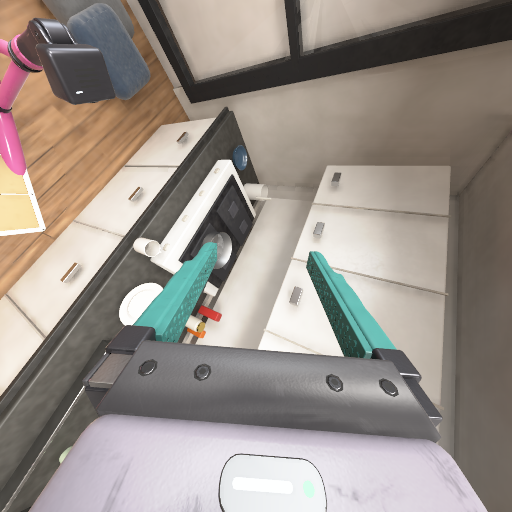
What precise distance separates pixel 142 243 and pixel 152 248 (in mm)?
92

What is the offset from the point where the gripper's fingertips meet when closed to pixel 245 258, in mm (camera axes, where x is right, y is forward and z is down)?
(-112, 1726, 26)

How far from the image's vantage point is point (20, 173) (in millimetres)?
588

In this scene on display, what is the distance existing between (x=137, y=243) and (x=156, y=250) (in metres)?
0.099

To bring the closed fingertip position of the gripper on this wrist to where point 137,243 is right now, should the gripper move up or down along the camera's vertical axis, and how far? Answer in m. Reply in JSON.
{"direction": "up", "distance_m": 0.067}

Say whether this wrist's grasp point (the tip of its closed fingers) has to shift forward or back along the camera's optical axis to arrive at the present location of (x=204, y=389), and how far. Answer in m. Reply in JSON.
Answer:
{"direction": "back", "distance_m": 0.120}

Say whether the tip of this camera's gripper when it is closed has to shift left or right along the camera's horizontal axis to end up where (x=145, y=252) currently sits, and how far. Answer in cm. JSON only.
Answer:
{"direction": "left", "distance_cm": 63.9}

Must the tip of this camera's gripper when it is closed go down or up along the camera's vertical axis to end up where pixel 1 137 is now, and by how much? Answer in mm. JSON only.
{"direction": "up", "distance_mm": 337}

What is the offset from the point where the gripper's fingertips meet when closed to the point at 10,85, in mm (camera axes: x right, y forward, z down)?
(-602, 286, -414)

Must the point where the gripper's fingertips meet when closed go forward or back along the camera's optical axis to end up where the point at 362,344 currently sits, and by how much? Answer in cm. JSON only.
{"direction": "back", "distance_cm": 9.0}

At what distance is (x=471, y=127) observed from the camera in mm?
1292

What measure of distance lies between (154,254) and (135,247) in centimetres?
9.9

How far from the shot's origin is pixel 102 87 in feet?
1.300

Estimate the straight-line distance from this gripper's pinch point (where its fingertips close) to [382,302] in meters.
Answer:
1.050

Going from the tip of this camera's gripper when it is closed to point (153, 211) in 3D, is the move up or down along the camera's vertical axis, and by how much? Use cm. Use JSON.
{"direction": "up", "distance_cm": 26.7}

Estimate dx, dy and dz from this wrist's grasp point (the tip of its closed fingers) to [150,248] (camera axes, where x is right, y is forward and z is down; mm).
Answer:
(-619, 919, -43)

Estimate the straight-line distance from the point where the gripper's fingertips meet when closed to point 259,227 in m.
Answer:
1.890

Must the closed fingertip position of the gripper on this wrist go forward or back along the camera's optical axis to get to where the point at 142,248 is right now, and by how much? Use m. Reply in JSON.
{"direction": "forward", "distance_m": 0.815}

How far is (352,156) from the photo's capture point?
5.851 ft

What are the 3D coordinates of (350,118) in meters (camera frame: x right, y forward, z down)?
(0.771, 1.525, -1.122)
